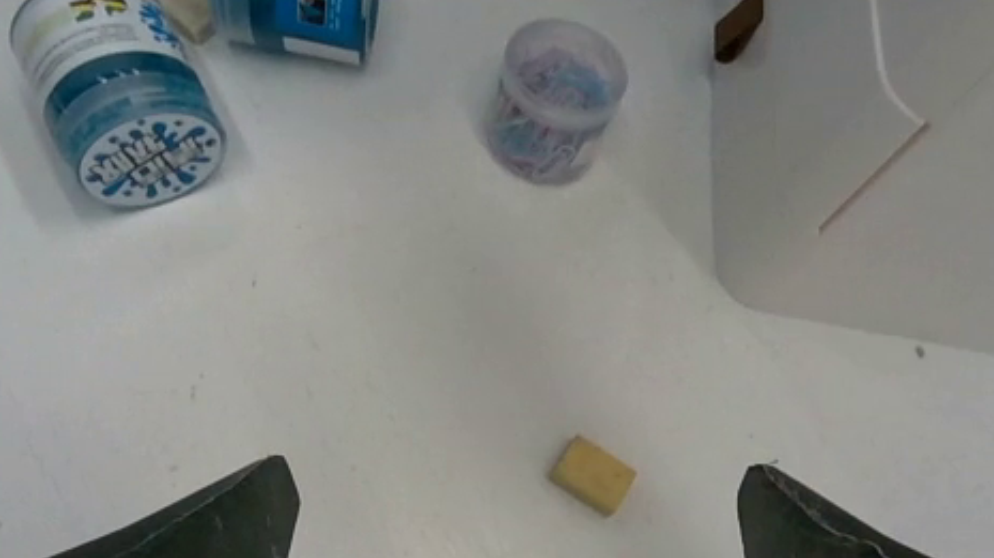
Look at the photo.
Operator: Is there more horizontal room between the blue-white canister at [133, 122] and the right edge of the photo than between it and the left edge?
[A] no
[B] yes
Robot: B
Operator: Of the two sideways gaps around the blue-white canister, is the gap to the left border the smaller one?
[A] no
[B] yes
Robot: B
